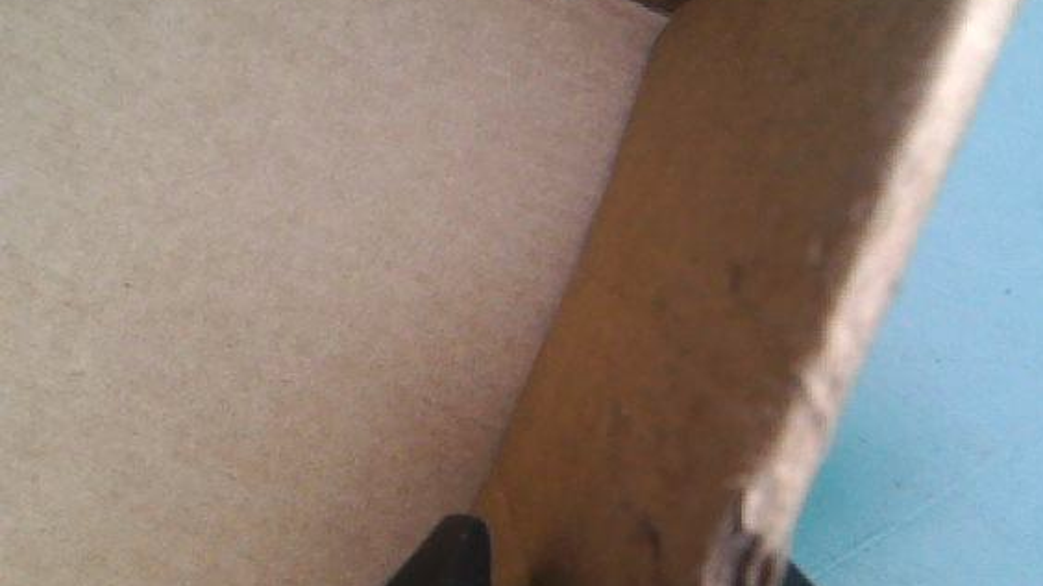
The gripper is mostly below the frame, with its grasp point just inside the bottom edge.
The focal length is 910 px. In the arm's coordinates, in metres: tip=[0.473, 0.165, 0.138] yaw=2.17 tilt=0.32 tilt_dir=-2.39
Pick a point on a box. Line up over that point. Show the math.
Box: pixel (392, 237)
Going straight down, the gripper lands at: (599, 583)
Gap right in the picture ≈ -0.038 m
Gap up in the picture ≈ 0.048 m
Picture right, in the arm's axes = (cos(yaw), sin(yaw)) = (cos(2.17), sin(2.17)) = (-0.564, 0.826)
Picture up, in the arm's axes = (-sin(yaw), cos(yaw)) = (-0.826, -0.564)
Move = gap right × picture right + gap up × picture up = -0.038 × (-0.564, 0.826) + 0.048 × (-0.826, -0.564) = (-0.018, -0.058) m
Target = tip + move = (0.473, 0.165) + (-0.018, -0.058) = (0.455, 0.107) m
Length of the move = √((-0.018)² + (-0.058)²) = 0.061 m
Lined up already (within 0.02 m)? 0.061 ≥ 0.02, so no
